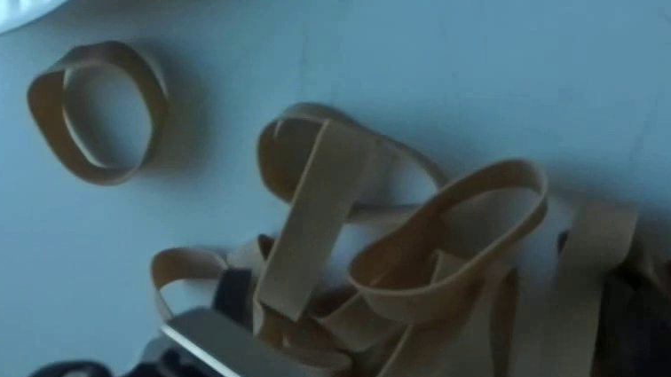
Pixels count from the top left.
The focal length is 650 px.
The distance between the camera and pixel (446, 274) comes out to 17.1 centimeters.
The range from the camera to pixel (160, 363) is 10.9 centimeters.
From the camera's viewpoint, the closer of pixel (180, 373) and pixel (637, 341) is pixel (180, 373).
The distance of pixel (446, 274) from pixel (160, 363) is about 8.5 centimeters.
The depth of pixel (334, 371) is 18.1 centimeters.
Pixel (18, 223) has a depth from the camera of 22.9 centimeters.
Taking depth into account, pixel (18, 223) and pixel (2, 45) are 6.4 centimeters apart.
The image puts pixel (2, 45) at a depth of 20.5 centimeters.
